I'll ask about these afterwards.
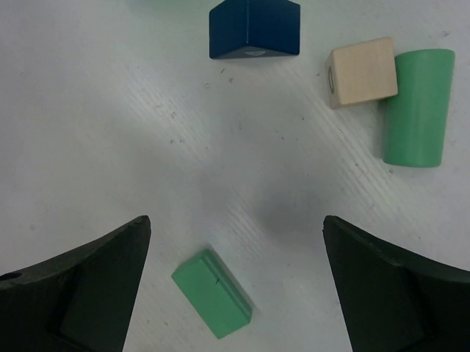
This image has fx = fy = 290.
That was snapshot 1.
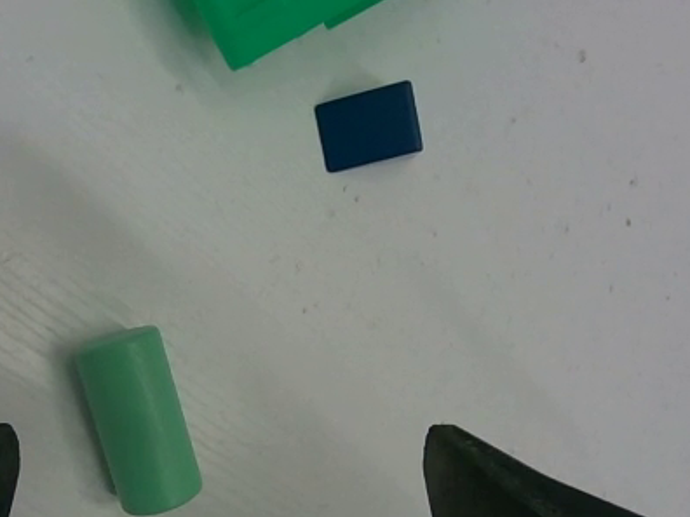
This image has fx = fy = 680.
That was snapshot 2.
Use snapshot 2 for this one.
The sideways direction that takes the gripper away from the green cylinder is right.
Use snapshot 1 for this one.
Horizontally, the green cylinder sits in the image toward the right.
